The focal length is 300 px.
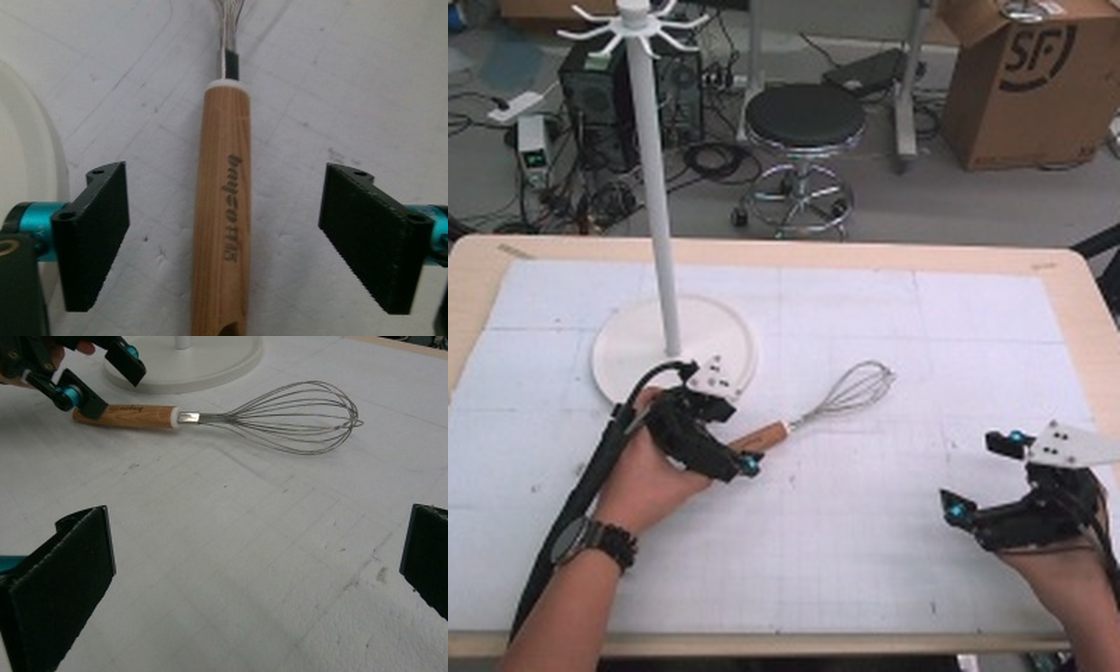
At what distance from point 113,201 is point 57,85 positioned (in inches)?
4.03

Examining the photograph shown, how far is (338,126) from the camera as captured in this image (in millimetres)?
170

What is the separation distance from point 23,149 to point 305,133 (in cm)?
13.6

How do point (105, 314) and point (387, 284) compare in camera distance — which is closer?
point (387, 284)

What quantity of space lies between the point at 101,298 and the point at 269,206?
8.1 centimetres

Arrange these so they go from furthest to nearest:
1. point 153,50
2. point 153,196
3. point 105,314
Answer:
point 153,50
point 153,196
point 105,314

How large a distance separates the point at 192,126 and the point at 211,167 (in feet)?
0.13

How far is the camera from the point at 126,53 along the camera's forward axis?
0.17 metres

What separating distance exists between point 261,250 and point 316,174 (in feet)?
0.16

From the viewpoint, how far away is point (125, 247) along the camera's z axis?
12.4cm

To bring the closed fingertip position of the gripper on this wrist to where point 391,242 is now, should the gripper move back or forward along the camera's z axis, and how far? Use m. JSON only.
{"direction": "back", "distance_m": 0.040}

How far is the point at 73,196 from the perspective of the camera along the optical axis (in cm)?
13.0

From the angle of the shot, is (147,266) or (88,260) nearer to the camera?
(88,260)

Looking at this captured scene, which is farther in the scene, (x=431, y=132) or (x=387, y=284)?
(x=431, y=132)

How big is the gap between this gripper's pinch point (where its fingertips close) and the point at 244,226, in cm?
1.7

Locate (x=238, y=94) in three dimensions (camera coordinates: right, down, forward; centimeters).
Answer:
(0.6, -3.4, 14.0)

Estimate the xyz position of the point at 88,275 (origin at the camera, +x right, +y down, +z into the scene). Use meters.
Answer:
(-0.032, 0.025, 0.069)

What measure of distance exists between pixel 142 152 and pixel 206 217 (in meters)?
0.05

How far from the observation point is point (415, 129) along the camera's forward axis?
17.7 centimetres

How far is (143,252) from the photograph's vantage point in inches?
4.89

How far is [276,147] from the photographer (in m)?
0.16

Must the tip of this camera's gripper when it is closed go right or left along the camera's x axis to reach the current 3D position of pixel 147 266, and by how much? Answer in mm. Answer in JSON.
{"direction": "left", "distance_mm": 30}

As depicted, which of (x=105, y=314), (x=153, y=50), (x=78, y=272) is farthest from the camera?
(x=153, y=50)

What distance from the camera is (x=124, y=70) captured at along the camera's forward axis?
0.16 metres

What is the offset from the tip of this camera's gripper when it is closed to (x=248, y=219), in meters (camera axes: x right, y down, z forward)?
(0.010, 0.012, 0.005)

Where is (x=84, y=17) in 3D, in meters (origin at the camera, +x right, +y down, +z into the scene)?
(-0.085, -0.092, 0.177)

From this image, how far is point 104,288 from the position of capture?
0.380 ft
